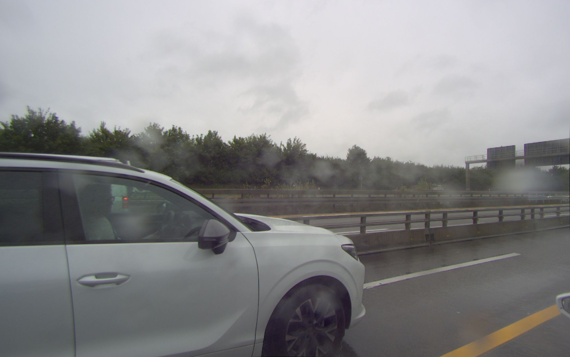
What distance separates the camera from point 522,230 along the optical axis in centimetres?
990

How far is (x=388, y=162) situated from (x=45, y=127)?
2007 inches

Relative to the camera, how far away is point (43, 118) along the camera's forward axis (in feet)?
96.9

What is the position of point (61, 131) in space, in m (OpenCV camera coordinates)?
(-23.15, -4.86, 29.93)

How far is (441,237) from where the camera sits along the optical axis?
7.75 meters

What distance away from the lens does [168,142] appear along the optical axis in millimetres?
35973

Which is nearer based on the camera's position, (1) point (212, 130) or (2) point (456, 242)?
(2) point (456, 242)

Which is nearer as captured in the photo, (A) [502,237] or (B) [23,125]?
(A) [502,237]

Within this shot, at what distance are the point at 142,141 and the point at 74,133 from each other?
21.2 feet

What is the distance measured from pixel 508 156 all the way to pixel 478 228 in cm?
6082

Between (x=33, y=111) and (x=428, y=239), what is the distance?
1506 inches

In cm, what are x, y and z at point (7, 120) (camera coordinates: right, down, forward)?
(-2760, -570, 2885)

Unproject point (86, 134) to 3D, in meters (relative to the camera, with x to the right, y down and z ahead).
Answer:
(-23.45, -5.23, 34.12)

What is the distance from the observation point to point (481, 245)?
8484 mm

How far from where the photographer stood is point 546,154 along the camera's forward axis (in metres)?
51.9

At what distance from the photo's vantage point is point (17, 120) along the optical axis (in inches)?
1149

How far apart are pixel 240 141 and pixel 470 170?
183 feet

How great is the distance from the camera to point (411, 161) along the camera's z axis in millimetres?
58813

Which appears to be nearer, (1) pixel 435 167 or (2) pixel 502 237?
(2) pixel 502 237

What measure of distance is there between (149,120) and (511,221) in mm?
36657

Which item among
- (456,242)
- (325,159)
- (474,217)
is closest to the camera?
(456,242)

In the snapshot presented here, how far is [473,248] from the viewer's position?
8.49 meters

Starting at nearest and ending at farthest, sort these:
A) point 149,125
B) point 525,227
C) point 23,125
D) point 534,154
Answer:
point 525,227, point 23,125, point 149,125, point 534,154
